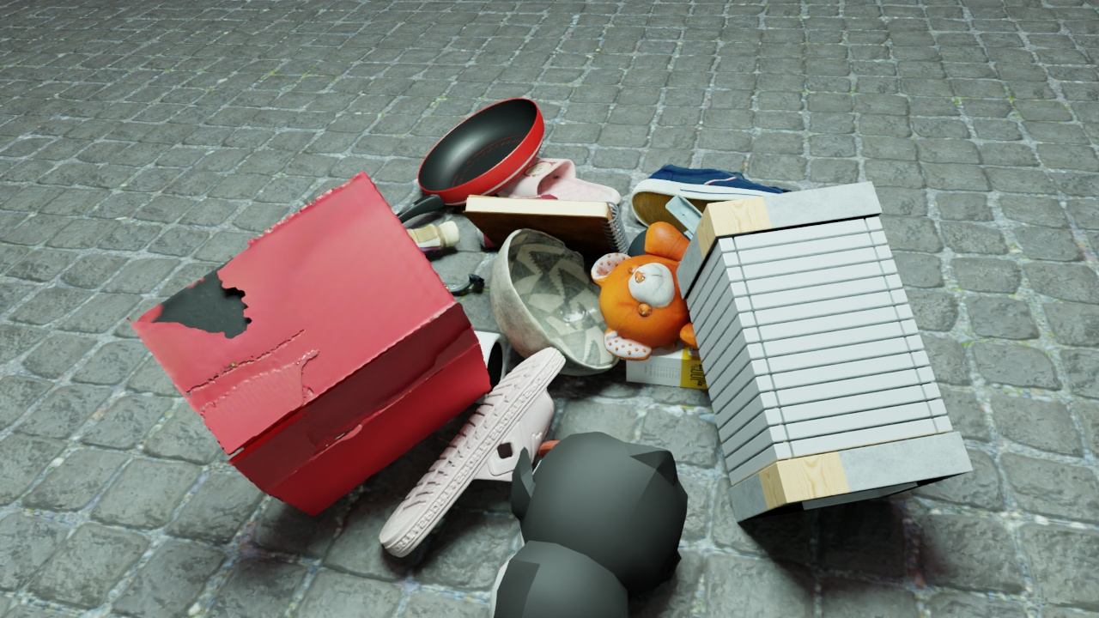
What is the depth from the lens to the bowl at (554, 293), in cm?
86.1
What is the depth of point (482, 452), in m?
0.685
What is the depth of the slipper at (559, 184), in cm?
114.4
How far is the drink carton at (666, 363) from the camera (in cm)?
85.0
